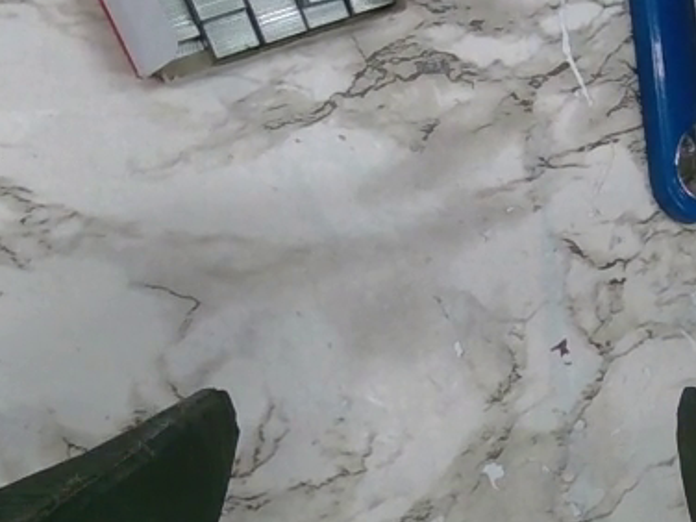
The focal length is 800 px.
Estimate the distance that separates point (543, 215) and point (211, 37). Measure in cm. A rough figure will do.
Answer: Somewhere around 11 centimeters.
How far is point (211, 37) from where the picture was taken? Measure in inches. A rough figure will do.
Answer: Looks like 8 inches.
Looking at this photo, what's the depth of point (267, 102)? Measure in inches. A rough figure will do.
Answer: About 9 inches from the camera.
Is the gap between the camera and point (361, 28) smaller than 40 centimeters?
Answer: Yes.
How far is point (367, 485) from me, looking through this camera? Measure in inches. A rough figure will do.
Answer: Somewhere near 10 inches.
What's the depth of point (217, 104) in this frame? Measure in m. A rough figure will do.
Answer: I'd say 0.22 meters.
